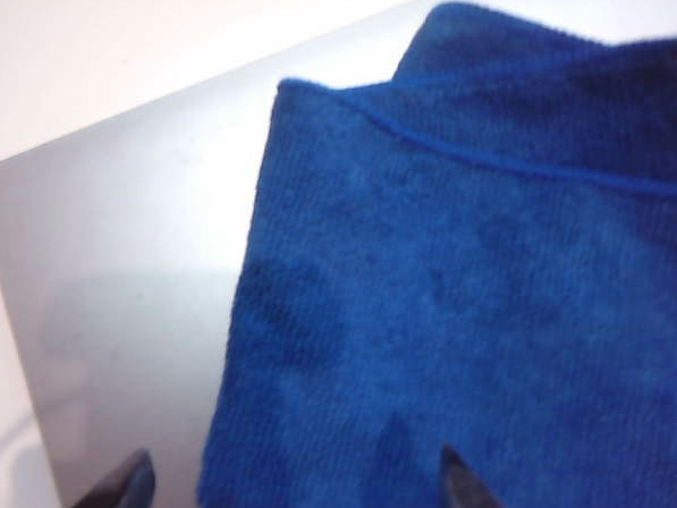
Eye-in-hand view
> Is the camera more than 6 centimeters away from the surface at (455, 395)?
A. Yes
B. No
A. Yes
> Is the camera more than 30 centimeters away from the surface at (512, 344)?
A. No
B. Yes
A. No
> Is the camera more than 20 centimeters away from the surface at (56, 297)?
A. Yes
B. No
B. No
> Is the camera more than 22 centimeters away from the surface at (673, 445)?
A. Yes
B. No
B. No
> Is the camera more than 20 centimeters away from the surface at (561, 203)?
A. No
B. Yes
A. No
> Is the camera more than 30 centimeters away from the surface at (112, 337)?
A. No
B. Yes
A. No
